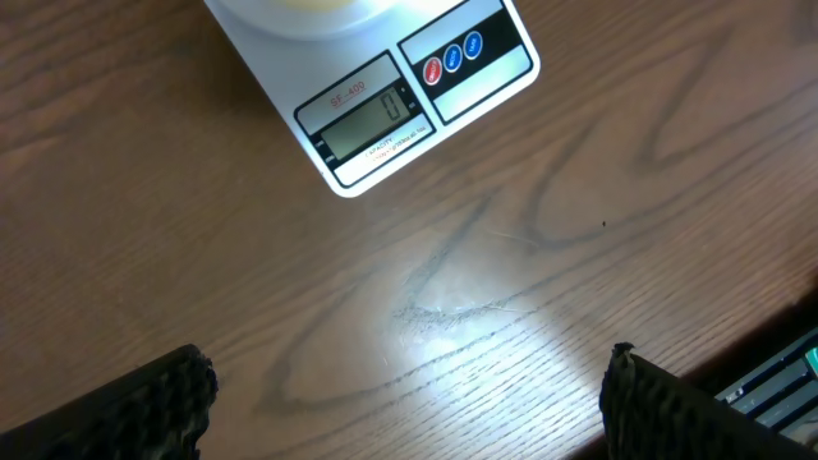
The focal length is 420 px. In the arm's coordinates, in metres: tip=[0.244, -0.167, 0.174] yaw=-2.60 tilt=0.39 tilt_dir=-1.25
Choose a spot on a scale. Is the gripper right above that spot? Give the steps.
Scale: pixel (381, 72)
Going straight down, the gripper lands at: (386, 260)
Offset right in the image ~ -0.004 m
Offset up in the image ~ 0.114 m
Image right, in the arm's axes = (cos(yaw), sin(yaw)) = (cos(-2.60), sin(-2.60)) = (-0.857, -0.516)
Image up, in the arm's axes = (-sin(yaw), cos(yaw)) = (0.516, -0.857)
Move = offset right * image right + offset up * image up = -0.004 * (-0.857, -0.516) + 0.114 * (0.516, -0.857) = (0.062, -0.096) m
Goal = tip + move = (0.244, -0.167) + (0.062, -0.096) = (0.306, -0.263) m
Length of the move = sqrt(0.062**2 + (-0.096)**2) = 0.114 m
Lined up (within 0.02 m)? 0.114 >= 0.02, so no
